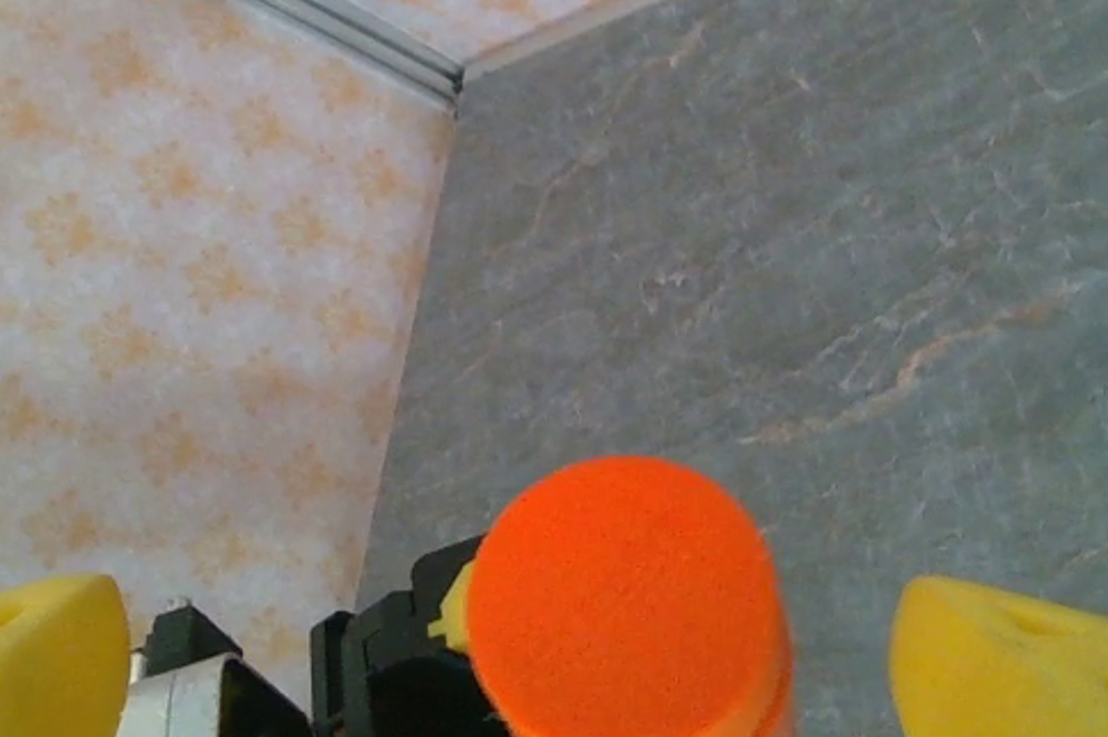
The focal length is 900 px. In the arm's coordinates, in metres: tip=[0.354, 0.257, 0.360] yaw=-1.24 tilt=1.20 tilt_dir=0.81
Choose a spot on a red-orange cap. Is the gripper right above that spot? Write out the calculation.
Red-orange cap: at (628, 635)
Going straight down, the gripper lands: right of the image
Offset right in the image ≈ -0.024 m
Offset up in the image ≈ 0.005 m
Image right, in the arm's axes = (cos(yaw), sin(yaw)) = (cos(-1.24), sin(-1.24)) = (0.325, -0.946)
Image up, in the arm's axes = (-sin(yaw), cos(yaw)) = (0.946, 0.325)
Move = offset right × image right + offset up × image up = -0.024 × (0.325, -0.946) + 0.005 × (0.946, 0.325) = (-0.003, 0.024) m
Goal = tip + move = (0.354, 0.257) + (-0.003, 0.024) = (0.351, 0.281) m
Distance to move = √((-0.003)² + 0.024²) = 0.024 m
Lined up (within 0.02 m)? 0.024 ≥ 0.02, so no
